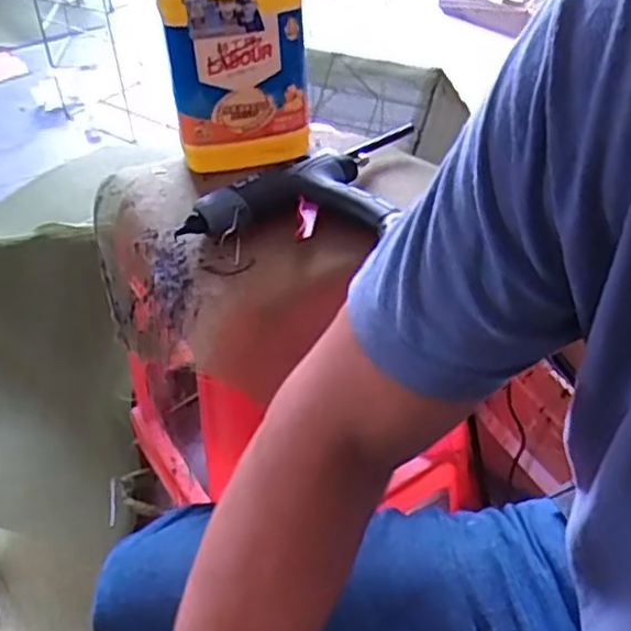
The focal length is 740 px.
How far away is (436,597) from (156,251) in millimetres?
405

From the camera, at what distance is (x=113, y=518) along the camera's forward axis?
100.6 centimetres

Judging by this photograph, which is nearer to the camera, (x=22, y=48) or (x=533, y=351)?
(x=533, y=351)

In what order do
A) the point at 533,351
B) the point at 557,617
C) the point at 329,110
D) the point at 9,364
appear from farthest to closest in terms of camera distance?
1. the point at 329,110
2. the point at 9,364
3. the point at 557,617
4. the point at 533,351

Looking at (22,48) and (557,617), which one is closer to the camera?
(557,617)

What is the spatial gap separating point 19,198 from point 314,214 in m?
0.959

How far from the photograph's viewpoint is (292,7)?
0.716 m

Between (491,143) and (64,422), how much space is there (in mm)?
952

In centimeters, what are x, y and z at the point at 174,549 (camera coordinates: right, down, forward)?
(-11.0, 18.2, 57.9)

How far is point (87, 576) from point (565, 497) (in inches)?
16.91

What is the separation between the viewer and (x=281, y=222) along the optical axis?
29.21 inches

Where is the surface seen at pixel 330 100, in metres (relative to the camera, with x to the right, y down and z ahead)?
(0.031, -0.455, 1.553)

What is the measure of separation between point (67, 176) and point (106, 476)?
688mm

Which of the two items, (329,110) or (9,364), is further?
(329,110)

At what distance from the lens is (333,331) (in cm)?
40.4

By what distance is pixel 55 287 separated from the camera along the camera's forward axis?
1160 millimetres

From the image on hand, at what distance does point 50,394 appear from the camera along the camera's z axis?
1.130m

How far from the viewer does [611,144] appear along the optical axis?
26.6cm

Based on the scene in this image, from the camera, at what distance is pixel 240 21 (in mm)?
706

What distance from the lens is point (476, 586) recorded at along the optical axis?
1.665 feet

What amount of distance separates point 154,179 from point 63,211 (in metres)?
0.825

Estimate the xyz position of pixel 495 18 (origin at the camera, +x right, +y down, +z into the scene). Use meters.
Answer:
(0.513, -0.849, 2.102)

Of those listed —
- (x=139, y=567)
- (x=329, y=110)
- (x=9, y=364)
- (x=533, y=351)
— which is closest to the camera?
(x=533, y=351)
